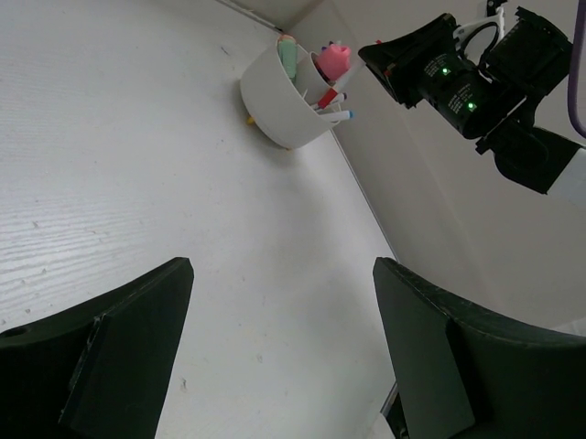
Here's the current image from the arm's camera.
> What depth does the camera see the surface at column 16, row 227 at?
Depth: 23.9 cm.
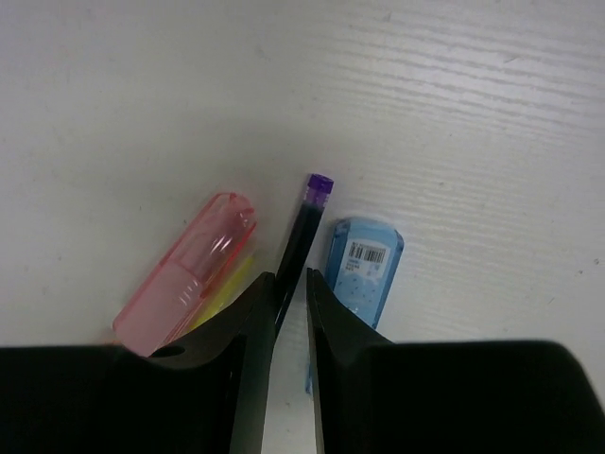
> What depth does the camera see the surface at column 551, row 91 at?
Depth: 13.2 cm.
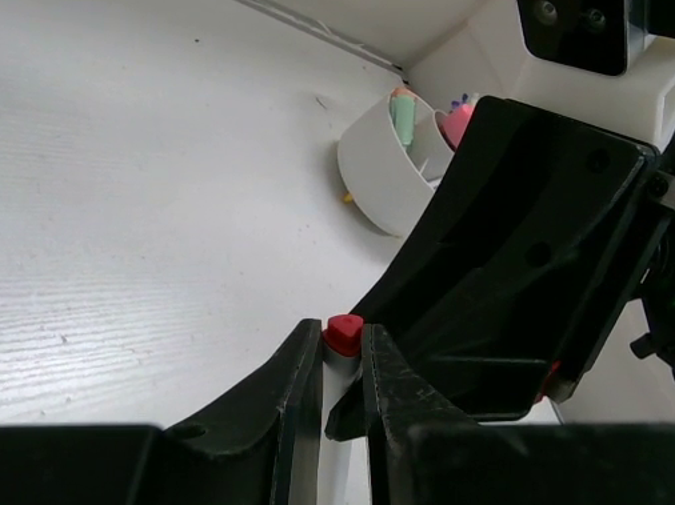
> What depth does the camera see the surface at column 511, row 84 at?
Depth: 81.7 cm.
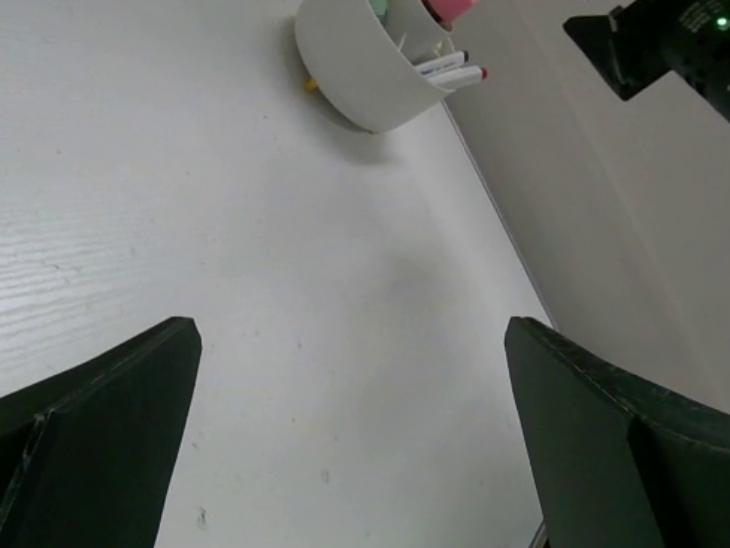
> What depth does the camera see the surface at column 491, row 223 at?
Depth: 72.2 cm.
